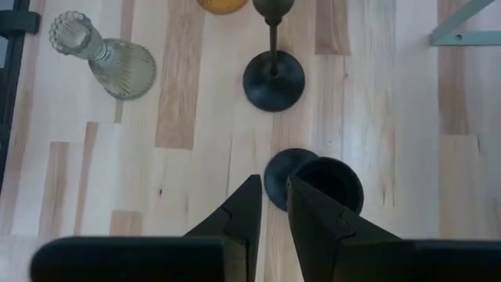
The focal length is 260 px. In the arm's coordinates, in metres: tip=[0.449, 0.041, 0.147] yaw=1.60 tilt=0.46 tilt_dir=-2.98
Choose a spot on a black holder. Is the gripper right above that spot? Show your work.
Black holder: pixel (290, 161)
Going straight down, the gripper lands at: (271, 175)
Error right in the image ~ 0.018 m
Error up in the image ~ 0.014 m
Image right, in the arm's axes = (cos(yaw), sin(yaw)) = (cos(1.60), sin(1.60)) = (-0.029, 1.000)
Image up, in the arm's axes = (-sin(yaw), cos(yaw)) = (-1.000, -0.029)
Move = error right * image right + error up * image up = 0.018 * (-0.029, 1.000) + 0.014 * (-1.000, -0.029) = (-0.015, 0.018) m
Target = tip + move = (0.449, 0.041) + (-0.015, 0.018) = (0.434, 0.059) m
Length of the move = sqrt((-0.015)**2 + 0.018**2) = 0.023 m
Lined up (within 0.02 m)? 0.023 >= 0.02, so no
